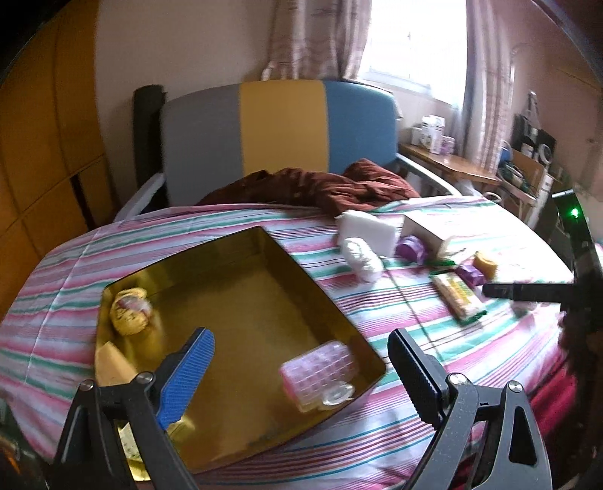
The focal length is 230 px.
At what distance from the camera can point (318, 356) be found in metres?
0.203

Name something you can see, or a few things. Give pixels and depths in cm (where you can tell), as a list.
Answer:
- pink plastic case (318, 373): 19.0 cm
- small box (128, 445)
- striped tabletop (225, 229)
- white foam block (371, 230): 37.6 cm
- gold tray (240, 264): 36.4 cm
- yellow-green snack packet (457, 297): 28.8 cm

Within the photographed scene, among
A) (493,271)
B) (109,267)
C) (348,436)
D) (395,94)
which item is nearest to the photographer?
(348,436)

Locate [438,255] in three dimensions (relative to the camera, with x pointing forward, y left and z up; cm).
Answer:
(37.7, -25.7, 1.6)

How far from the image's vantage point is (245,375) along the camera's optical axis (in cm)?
22.9

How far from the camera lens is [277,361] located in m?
0.243

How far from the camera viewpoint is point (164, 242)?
0.423m

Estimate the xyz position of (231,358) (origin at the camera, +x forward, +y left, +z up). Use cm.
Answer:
(24.3, 7.9, -10.9)

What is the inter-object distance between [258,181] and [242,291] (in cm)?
38.2

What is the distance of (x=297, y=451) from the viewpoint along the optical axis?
0.163 meters

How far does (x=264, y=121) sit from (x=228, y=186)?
38.4cm

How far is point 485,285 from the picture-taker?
19.4 cm

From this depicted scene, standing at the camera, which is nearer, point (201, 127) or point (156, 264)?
point (156, 264)

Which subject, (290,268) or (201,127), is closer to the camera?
(290,268)

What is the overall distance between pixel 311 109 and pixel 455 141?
1.199m

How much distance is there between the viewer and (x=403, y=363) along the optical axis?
3.56 inches

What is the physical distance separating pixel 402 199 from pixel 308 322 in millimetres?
436

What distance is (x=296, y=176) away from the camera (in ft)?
1.668
